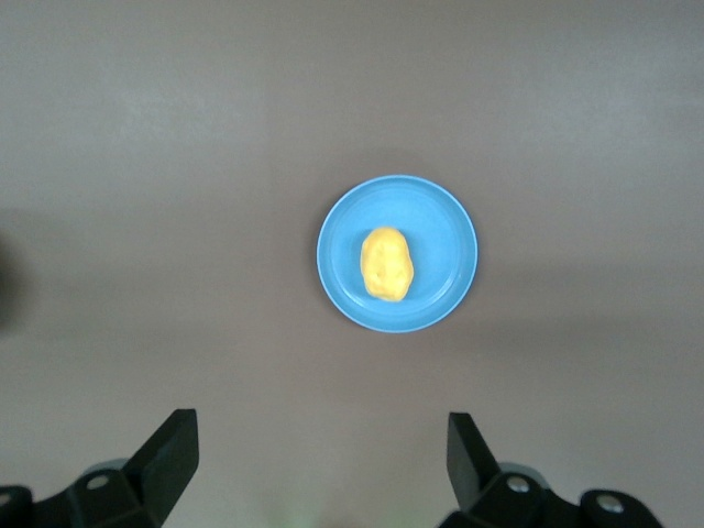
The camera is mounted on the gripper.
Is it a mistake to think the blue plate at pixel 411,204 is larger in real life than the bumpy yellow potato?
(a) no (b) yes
a
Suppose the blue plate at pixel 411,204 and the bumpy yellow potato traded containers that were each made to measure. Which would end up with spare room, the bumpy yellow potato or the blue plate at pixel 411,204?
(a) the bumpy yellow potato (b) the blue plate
a
